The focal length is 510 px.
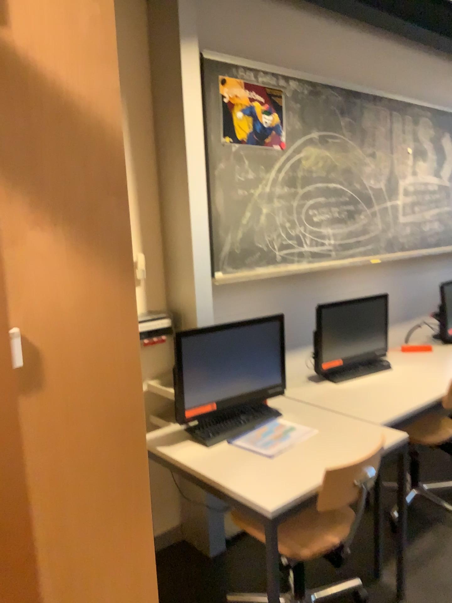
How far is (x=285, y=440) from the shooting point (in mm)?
1981

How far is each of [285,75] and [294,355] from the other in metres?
1.62

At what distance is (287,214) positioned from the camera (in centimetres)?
271

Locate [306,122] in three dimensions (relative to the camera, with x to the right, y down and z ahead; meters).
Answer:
(0.44, -0.94, 2.75)

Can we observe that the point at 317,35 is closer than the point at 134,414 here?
No

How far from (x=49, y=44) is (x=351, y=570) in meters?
2.33

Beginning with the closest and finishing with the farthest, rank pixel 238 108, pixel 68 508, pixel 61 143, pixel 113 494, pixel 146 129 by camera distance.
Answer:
pixel 61 143 → pixel 68 508 → pixel 113 494 → pixel 146 129 → pixel 238 108

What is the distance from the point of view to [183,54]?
2.24 m

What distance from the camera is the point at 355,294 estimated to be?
3.51 m

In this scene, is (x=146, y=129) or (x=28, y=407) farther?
(x=146, y=129)

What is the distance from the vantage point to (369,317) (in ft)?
9.64

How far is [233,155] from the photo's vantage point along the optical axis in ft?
8.02

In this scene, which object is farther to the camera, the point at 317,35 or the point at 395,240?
the point at 395,240

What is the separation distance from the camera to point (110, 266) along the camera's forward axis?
117 cm

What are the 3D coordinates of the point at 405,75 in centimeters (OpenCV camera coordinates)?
(134, -164, 377)

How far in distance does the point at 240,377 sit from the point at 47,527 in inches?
49.0

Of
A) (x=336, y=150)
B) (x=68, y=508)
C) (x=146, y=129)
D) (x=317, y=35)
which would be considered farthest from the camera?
(x=317, y=35)

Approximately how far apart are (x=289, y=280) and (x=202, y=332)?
3.61 ft

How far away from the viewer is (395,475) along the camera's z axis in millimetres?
2568

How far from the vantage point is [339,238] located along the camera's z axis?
119 inches

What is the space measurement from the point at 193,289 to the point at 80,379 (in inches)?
49.5

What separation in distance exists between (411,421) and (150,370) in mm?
1433

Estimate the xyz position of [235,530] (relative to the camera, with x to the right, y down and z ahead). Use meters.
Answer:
(0.05, 1.22, 2.62)
